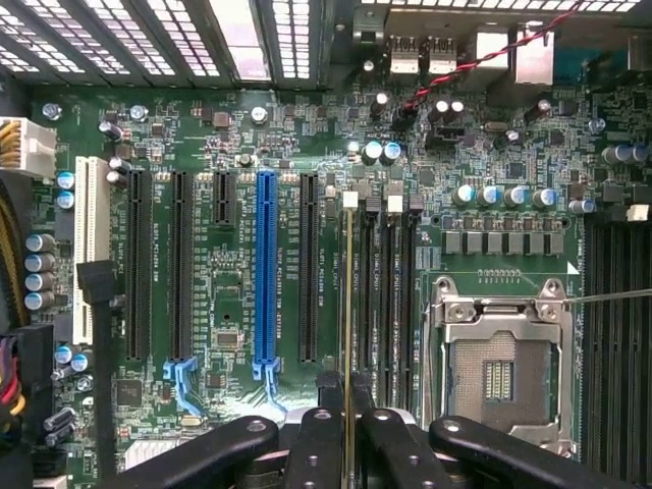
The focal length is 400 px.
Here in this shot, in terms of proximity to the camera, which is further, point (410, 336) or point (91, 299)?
point (410, 336)

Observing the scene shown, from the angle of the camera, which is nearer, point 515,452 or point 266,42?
point 515,452

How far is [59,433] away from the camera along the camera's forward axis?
0.188 meters

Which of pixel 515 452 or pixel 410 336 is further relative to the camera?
pixel 410 336

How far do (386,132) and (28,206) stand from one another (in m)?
0.178

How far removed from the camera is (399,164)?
200mm

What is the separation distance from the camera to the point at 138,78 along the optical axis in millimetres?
188

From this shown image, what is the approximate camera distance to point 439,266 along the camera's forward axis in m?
0.200

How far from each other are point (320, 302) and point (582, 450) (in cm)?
15.4

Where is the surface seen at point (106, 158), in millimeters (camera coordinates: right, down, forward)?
(-107, -45, 195)

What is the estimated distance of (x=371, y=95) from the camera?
200 millimetres

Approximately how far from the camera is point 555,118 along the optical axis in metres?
0.204

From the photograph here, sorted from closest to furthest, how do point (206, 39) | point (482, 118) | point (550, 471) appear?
point (550, 471) → point (206, 39) → point (482, 118)

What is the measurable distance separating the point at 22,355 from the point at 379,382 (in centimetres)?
16.2

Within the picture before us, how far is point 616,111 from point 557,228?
0.069 metres

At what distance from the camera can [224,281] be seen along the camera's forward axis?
0.649 ft

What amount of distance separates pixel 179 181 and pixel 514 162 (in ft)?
0.545

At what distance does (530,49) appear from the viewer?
0.173m

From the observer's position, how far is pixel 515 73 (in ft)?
0.569

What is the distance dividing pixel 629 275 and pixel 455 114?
0.396ft

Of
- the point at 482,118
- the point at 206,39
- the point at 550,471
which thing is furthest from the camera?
the point at 482,118

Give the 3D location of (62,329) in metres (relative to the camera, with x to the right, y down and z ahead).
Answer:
(-0.126, 0.039, 0.191)

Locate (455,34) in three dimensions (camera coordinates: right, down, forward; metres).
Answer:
(0.058, -0.096, 0.177)
